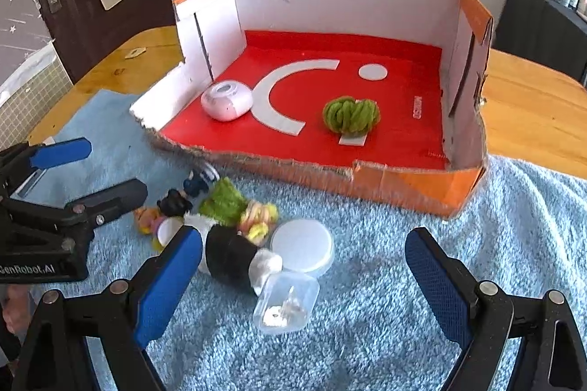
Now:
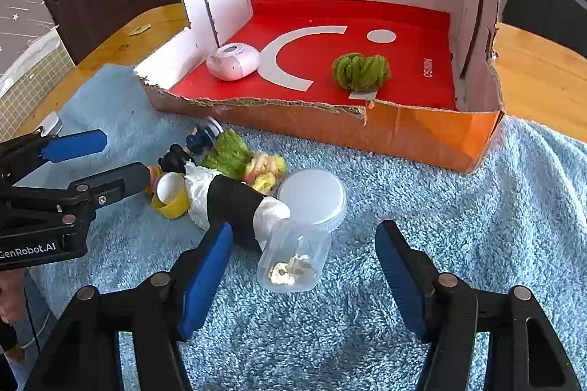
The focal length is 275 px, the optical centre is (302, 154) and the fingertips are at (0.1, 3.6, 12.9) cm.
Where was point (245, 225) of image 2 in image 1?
[241, 272]
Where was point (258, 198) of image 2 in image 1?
[252, 248]
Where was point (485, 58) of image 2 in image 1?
[474, 104]
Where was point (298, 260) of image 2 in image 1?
[290, 304]
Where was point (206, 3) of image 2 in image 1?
[200, 37]
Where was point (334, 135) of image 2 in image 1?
[323, 182]
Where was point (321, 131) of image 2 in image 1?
[311, 178]
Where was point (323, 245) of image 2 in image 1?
[312, 290]
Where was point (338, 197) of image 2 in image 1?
[326, 246]
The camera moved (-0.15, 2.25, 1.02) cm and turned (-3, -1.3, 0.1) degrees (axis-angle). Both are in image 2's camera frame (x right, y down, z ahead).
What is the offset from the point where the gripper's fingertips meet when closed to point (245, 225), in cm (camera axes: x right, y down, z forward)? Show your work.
Same point in image 1: (241, 272)
Lens distortion: too large to triangulate
Depth by eye ≈ 13.0 cm
Right of the camera ≈ -2.8 cm
Down from the camera ≈ 3.5 cm
Offset = (right, down, depth) − fingertips = (-2.8, 3.5, 13.0) − (0.1, 3.6, 12.9) = (-2.9, -0.1, 0.1) cm
Between the fingers? maybe
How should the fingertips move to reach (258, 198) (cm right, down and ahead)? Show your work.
Same point in image 1: (252, 248)
Lens distortion: too large to triangulate
Depth by eye ≈ 13.2 cm
Right of the camera = (x − centre x) × depth / focal length = (258 − 302) × 13.2 / 275 = -2.1 cm
Down from the camera = (y − centre y) × depth / focal length = (198 − 154) × 13.2 / 275 = 2.1 cm
Offset = (right, down, depth) − fingertips = (-2.1, 2.1, 13.2) − (0.1, 3.6, 12.9) = (-2.2, -1.5, 0.3) cm
Between the fingers? maybe
